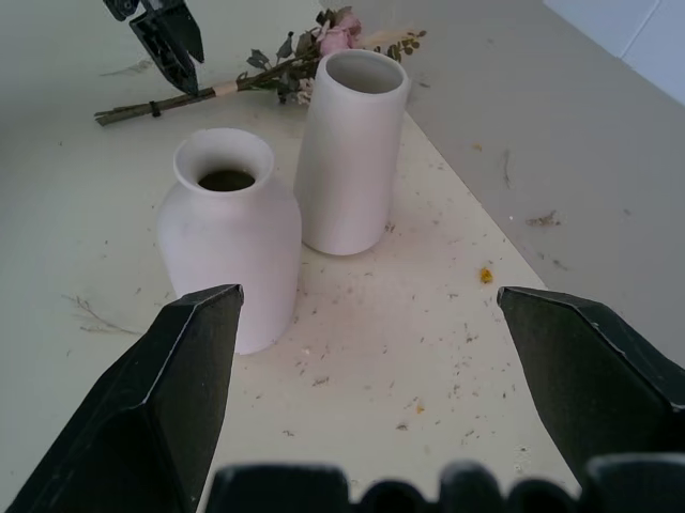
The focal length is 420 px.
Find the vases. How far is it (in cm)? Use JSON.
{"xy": [229, 234], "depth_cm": 20.0}
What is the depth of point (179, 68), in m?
0.358
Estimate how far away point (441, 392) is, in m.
0.291
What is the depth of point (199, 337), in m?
0.076
